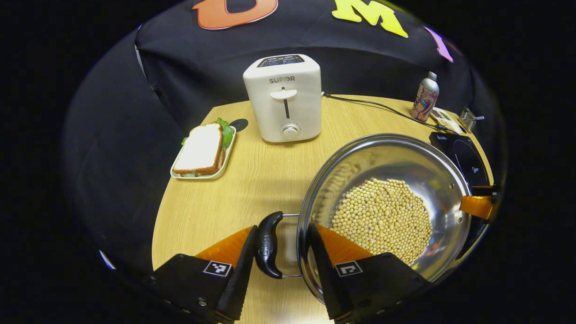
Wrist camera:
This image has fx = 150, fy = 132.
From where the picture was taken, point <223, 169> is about 9.7 inches away.
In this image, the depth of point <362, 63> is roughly 14.4 inches.
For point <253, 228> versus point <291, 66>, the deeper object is point <291, 66>.
